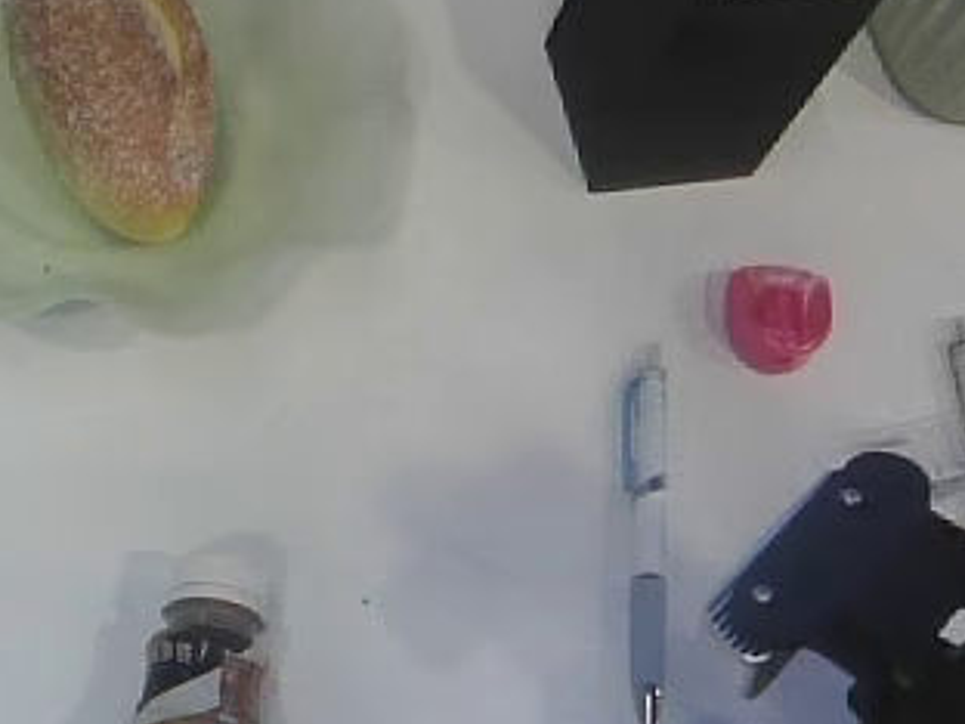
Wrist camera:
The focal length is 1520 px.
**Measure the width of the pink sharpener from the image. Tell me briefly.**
It measures about 1.5 inches.

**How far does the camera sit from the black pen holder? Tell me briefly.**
Depth: 19.7 inches.

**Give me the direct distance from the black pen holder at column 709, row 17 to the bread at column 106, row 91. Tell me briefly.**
Close to 7.8 inches.

